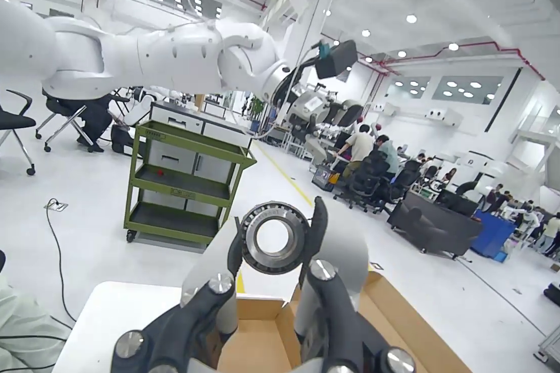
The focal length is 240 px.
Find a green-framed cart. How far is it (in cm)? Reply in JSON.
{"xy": [187, 178], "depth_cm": 163.9}
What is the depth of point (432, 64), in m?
5.558
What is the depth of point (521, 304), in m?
2.737
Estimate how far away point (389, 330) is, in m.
0.513
